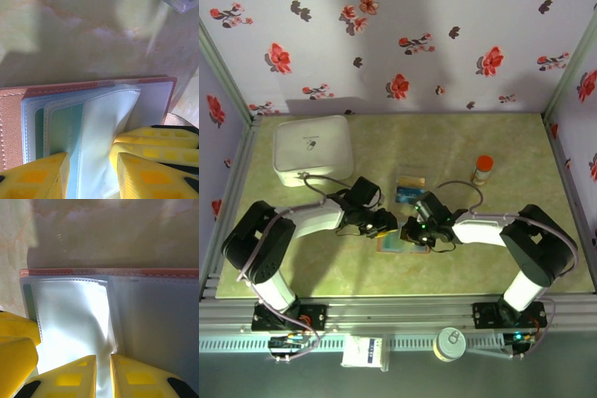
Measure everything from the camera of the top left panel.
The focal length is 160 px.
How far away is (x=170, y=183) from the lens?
0.062 metres

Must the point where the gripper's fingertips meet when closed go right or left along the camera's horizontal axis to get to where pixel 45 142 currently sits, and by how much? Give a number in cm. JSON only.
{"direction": "left", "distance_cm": 2.5}

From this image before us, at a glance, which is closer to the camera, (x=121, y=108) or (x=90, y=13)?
(x=90, y=13)

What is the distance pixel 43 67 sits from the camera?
0.270 feet

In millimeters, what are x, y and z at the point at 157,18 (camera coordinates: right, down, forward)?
(44, -61, 124)

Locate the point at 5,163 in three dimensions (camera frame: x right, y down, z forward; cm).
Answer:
(-5.1, 3.5, 8.5)

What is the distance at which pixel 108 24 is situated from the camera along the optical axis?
98mm

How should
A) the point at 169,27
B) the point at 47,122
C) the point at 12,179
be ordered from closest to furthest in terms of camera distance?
the point at 12,179 < the point at 47,122 < the point at 169,27

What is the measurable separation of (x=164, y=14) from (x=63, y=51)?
90 mm

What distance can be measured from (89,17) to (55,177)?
81 millimetres

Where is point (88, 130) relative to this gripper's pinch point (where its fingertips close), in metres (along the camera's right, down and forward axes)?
(-0.003, -0.011, 0.006)

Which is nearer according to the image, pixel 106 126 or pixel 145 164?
pixel 145 164

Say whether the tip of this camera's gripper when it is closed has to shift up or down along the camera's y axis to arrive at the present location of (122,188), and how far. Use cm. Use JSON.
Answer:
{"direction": "down", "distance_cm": 1.7}

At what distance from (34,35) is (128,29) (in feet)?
0.208

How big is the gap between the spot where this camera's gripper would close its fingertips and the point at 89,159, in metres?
0.020

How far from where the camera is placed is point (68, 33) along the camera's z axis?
3.33 inches

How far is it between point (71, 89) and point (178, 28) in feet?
0.381

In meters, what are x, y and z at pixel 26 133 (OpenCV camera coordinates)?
(-0.037, 0.017, 0.082)

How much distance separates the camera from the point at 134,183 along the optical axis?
0.205 ft

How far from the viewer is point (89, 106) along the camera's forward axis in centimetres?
9.5

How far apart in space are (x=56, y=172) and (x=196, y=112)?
25.0 centimetres

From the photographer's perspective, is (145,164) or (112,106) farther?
(112,106)

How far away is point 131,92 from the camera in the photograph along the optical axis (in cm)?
11.6

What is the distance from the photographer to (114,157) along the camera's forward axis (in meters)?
0.119

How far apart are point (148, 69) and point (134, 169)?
0.305 ft

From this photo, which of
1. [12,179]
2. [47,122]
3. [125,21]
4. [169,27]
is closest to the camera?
[12,179]

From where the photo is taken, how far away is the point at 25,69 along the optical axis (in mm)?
77
